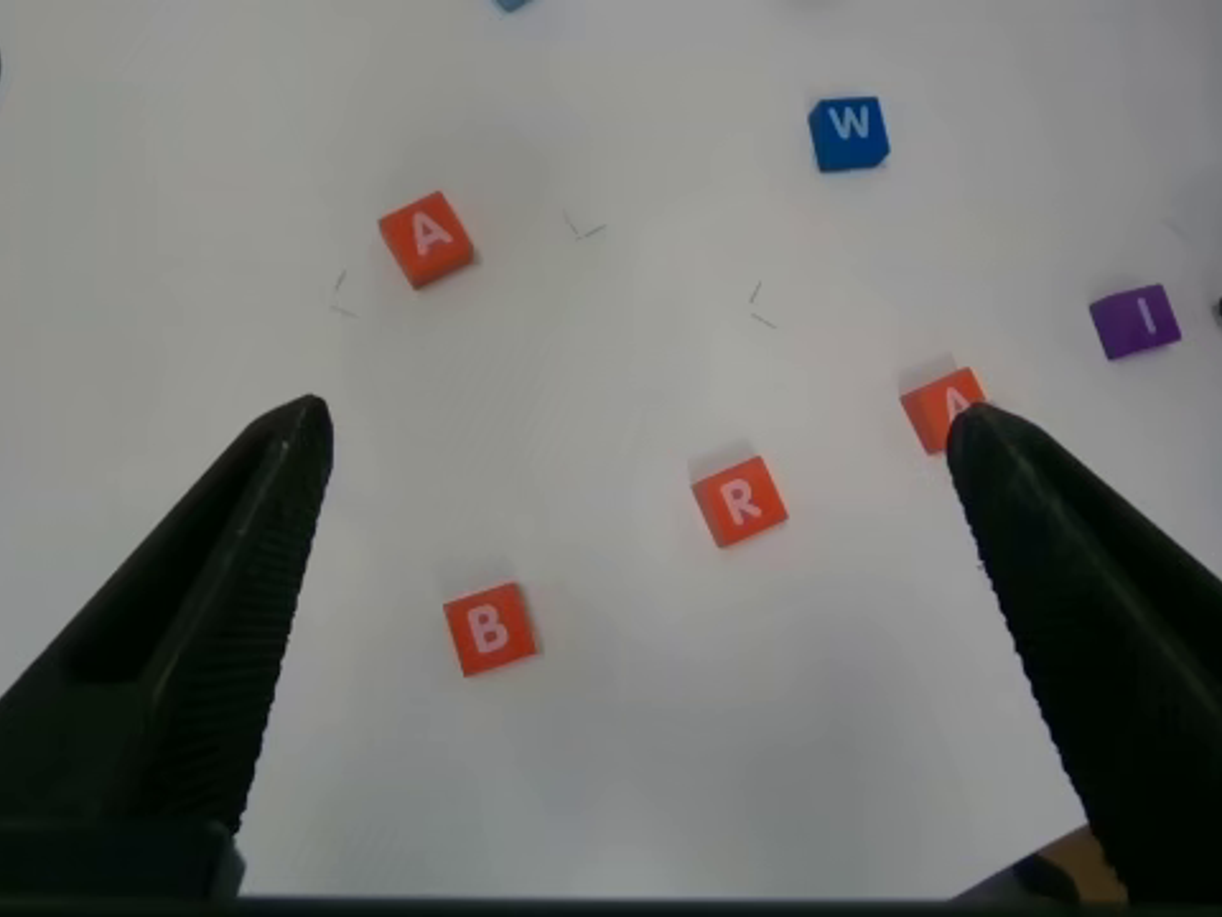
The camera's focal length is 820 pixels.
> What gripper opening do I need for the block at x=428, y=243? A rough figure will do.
0.03 meters
